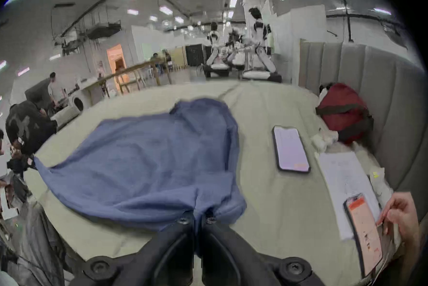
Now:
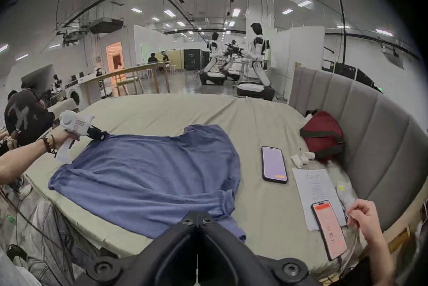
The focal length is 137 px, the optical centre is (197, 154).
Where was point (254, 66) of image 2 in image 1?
[258, 51]
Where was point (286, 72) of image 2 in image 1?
[291, 57]
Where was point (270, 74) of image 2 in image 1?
[275, 61]
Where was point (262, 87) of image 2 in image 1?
[268, 73]
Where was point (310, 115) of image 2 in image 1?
[325, 90]
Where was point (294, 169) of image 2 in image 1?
[317, 154]
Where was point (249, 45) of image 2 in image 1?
[249, 30]
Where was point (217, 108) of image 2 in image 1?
[219, 93]
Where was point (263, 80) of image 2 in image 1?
[268, 66]
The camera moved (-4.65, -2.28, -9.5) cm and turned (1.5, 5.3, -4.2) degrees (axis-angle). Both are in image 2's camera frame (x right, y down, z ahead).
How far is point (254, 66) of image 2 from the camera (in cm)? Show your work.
Same point in image 1: (258, 51)
Lens distortion: too large to triangulate
Depth ~ 197.6 cm
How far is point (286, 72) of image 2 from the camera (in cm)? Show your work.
Same point in image 1: (291, 57)
Lens distortion: too large to triangulate
Depth ~ 230.9 cm
